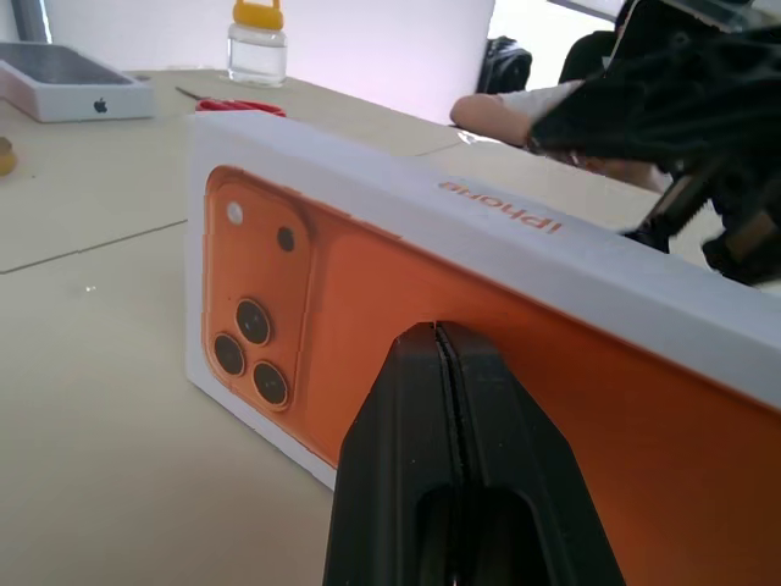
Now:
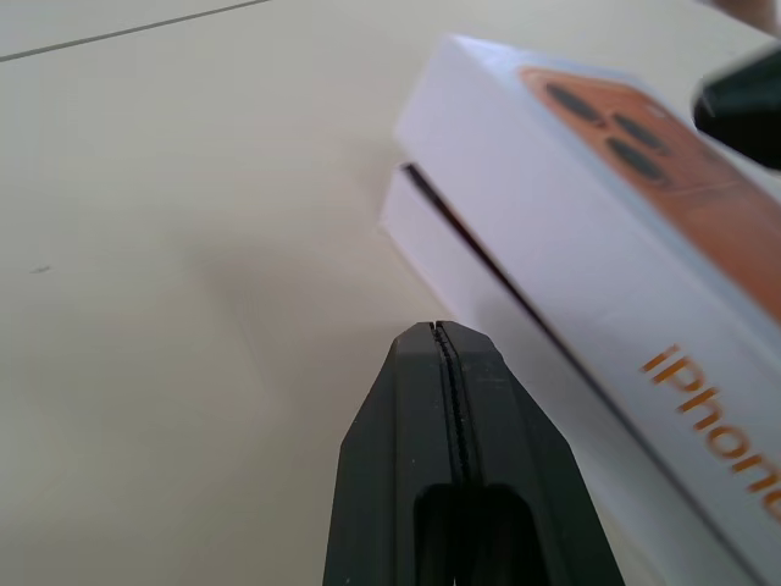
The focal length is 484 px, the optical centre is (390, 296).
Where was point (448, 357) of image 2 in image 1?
on the gripper
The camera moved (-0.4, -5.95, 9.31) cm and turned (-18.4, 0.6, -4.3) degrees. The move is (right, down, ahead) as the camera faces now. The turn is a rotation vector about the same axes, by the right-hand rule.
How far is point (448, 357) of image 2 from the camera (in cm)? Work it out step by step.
Match in image 1: it moves with the camera, so can't triangulate
Depth by eye ≈ 7.7 cm
